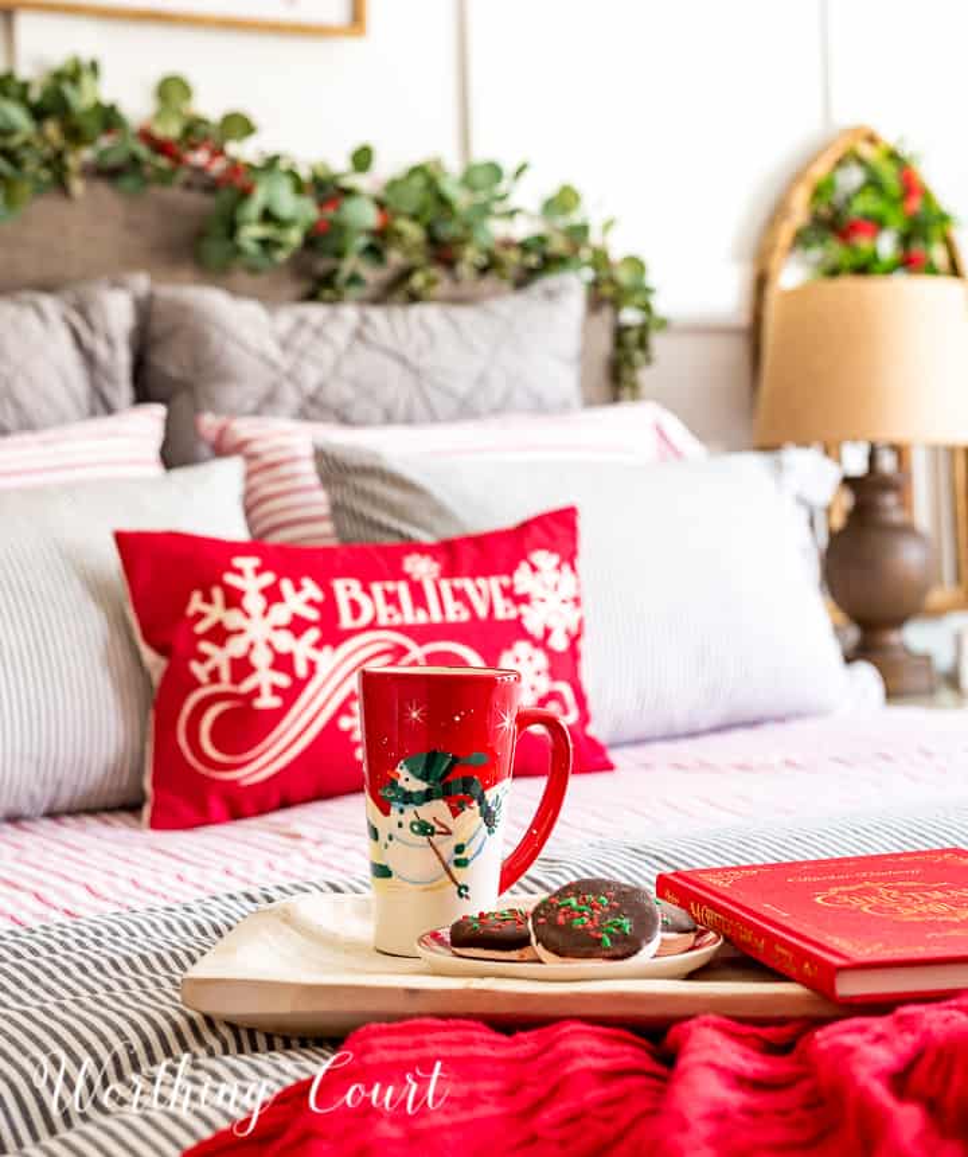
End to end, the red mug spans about 0.17 m.
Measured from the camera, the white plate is 1.24 m away.
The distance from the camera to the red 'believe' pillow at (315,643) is 2.01 m.
